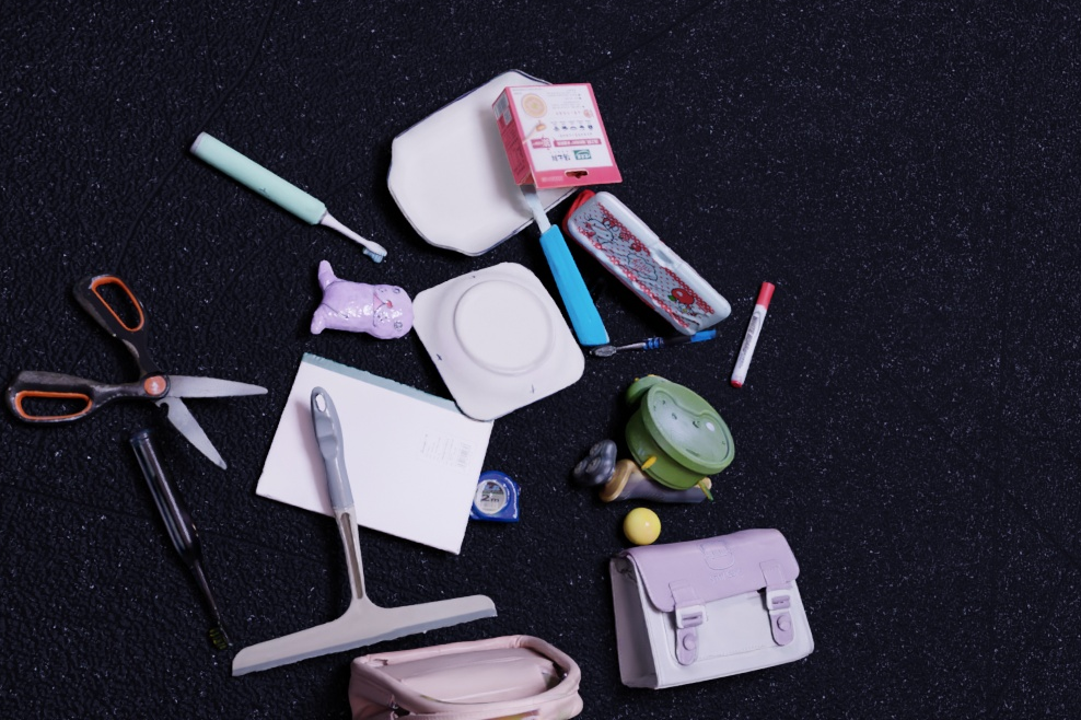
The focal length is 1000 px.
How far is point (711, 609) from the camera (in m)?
1.026
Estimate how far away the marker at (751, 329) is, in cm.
123.1
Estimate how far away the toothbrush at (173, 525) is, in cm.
91.9
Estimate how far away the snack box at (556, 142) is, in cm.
112.4
